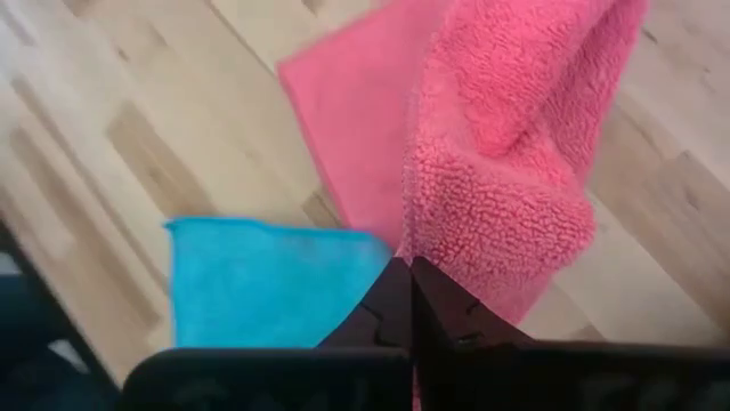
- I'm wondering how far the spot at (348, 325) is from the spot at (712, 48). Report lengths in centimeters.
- 21.6 cm
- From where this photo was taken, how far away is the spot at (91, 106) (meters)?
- 0.285 m
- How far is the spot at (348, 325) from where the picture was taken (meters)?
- 0.066 m
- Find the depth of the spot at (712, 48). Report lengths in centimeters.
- 17.0 cm
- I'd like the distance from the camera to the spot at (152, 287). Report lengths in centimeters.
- 28.4 cm
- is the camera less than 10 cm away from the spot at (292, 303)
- no
